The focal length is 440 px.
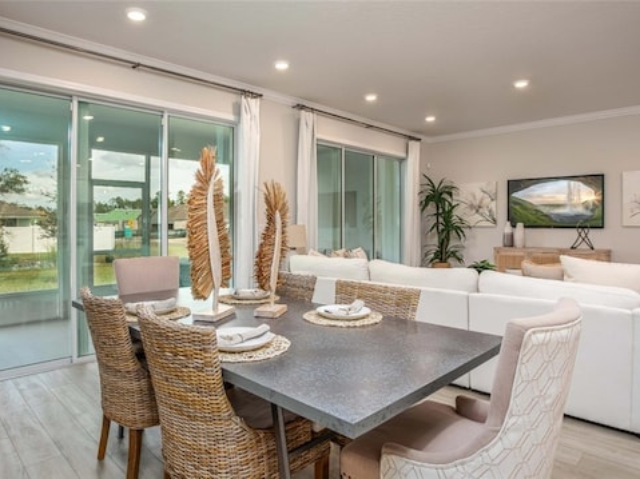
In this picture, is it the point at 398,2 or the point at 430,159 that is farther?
the point at 430,159

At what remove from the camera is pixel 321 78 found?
4.54m

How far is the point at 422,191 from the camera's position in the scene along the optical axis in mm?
7670

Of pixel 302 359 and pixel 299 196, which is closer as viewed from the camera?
pixel 302 359

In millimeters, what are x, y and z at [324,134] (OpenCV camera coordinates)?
(45, -1379, 5741)

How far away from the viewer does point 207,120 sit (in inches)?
180

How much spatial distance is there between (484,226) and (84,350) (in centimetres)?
597

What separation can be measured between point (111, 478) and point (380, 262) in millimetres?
2342

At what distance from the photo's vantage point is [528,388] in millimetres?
1143

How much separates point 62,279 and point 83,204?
0.66m

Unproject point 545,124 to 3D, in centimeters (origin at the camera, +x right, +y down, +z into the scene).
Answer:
(327, -167, 656)

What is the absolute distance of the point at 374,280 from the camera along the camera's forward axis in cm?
349

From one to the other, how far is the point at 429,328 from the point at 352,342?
0.41 m

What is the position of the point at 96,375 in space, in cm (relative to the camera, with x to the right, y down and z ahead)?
(-178, 109, 341)

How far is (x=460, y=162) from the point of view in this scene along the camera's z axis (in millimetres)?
7478

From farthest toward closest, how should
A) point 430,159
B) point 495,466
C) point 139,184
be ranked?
point 430,159 > point 139,184 > point 495,466

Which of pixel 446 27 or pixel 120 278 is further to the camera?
pixel 446 27

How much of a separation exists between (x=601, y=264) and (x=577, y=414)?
110 cm

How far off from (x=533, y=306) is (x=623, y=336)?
0.47 m

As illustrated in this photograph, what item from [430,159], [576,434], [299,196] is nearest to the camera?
[576,434]

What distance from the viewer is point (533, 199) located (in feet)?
22.1

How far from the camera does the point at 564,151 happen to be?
6457 millimetres

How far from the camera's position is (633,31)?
354cm
